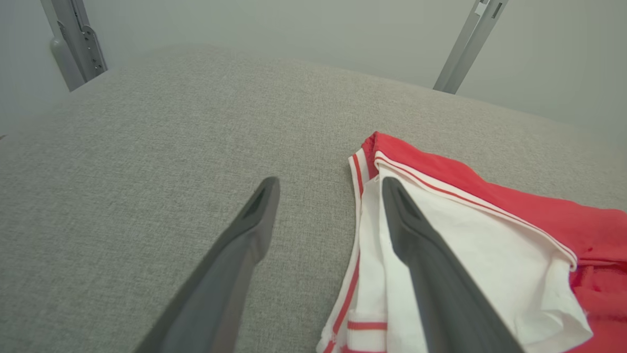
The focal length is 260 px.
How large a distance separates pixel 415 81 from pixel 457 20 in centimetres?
17.0

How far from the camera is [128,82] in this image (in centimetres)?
28.7

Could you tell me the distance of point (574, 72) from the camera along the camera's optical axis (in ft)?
2.086

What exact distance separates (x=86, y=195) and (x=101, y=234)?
0.125 ft

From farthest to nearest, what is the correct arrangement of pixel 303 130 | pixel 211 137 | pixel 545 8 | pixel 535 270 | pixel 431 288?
pixel 545 8, pixel 303 130, pixel 211 137, pixel 535 270, pixel 431 288

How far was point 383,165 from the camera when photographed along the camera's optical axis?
0.182 metres

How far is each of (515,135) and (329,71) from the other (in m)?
0.276

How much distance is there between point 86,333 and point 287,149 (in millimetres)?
174

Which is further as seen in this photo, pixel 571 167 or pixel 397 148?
pixel 571 167

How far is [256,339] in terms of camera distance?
136 mm

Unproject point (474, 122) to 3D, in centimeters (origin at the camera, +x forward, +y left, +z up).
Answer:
(33.4, -21.9, 7.3)

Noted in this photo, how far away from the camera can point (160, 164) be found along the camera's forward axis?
0.657 ft

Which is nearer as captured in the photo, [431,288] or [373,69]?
[431,288]

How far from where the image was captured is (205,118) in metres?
0.248

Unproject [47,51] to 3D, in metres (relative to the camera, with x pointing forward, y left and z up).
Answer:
(0.543, 0.594, 0.278)

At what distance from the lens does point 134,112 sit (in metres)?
0.243

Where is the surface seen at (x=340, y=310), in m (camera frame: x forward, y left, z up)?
(0.146, -0.015, -0.076)

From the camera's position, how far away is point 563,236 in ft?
0.575

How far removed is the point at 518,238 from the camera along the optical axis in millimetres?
171

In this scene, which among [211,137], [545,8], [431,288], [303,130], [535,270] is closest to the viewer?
[431,288]

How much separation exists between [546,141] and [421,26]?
425mm

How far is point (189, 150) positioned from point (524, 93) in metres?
0.889

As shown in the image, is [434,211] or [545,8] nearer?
[434,211]
